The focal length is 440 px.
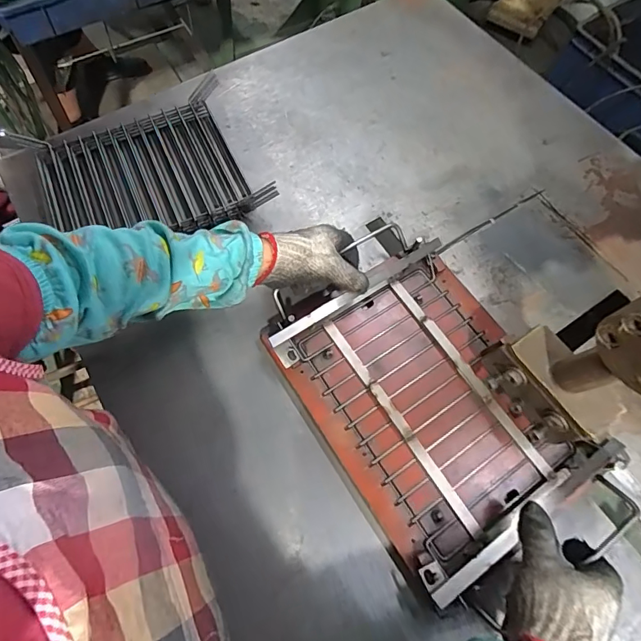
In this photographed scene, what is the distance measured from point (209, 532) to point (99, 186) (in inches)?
18.53

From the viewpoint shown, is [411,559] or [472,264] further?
[472,264]

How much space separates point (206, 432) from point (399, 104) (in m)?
0.55

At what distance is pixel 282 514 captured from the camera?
18.39 inches

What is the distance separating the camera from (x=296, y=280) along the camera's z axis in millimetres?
469

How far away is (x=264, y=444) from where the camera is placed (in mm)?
484

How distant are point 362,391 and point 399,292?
128 mm

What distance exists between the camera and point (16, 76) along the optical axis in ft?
2.94

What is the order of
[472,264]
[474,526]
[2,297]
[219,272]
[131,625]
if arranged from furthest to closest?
[472,264] > [474,526] > [219,272] > [2,297] > [131,625]

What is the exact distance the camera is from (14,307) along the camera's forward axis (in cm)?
27.8

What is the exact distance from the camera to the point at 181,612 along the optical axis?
27.6 cm

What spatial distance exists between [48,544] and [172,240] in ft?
0.85

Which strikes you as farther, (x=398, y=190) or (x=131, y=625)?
(x=398, y=190)

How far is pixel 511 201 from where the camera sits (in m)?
0.63

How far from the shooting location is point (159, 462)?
447mm

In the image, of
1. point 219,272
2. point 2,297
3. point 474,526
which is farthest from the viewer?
point 474,526

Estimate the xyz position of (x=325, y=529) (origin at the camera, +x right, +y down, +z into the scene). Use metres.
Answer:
(0.000, 0.199, 0.472)

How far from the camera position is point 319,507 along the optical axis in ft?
1.57

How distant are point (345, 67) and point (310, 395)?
523mm

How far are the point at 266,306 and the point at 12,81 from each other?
3.098 ft

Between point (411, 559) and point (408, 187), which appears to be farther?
point (408, 187)

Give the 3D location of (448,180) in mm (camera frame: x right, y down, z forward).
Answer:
(176, -202, 632)

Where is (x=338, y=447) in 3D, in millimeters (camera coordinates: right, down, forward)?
(14, 125, 484)
